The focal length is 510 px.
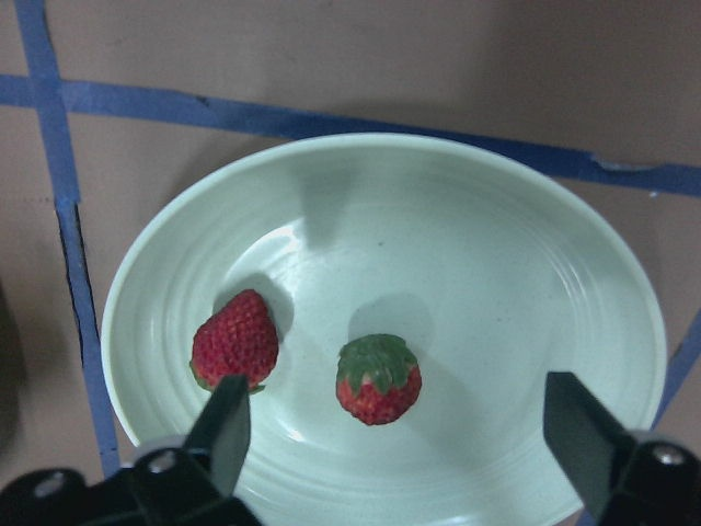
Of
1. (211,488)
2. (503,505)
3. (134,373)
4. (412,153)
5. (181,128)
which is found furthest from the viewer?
(503,505)

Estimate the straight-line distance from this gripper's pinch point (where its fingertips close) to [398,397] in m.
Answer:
0.022

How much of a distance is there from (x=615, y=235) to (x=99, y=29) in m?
0.161

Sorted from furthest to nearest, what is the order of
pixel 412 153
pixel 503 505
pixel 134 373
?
pixel 503 505 > pixel 134 373 > pixel 412 153

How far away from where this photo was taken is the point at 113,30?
0.493 ft

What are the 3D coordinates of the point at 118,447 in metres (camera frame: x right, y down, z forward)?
(-0.115, 0.089, 0.244)

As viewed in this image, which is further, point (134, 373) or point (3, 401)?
point (3, 401)

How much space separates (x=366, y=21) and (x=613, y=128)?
8.1cm

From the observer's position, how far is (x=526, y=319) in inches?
7.28

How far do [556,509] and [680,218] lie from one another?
0.126 meters

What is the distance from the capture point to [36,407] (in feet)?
0.766

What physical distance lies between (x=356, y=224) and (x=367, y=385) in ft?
0.183

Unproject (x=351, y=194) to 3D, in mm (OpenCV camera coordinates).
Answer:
(-2, -21, 160)

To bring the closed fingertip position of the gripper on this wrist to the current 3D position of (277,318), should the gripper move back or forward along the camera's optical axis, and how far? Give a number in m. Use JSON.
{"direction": "forward", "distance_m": 0.031}

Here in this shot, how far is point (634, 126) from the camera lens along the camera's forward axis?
155 millimetres

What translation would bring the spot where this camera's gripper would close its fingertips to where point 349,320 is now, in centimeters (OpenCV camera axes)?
(-1.5, -1.7, 3.1)

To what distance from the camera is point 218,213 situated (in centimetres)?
15.7

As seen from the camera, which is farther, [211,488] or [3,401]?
[3,401]

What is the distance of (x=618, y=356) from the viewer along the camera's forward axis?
0.179 meters

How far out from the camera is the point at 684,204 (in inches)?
6.56

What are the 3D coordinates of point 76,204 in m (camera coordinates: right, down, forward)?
(-0.099, -0.020, 0.180)

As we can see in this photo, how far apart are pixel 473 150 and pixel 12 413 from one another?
0.238 meters

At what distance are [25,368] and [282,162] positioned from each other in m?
0.165

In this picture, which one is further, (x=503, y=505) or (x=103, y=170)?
(x=503, y=505)

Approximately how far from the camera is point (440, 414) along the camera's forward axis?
0.210m

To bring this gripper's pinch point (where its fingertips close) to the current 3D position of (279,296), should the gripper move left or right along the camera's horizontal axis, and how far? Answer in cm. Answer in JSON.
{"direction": "left", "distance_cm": 4.0}

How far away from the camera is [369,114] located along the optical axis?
157 mm
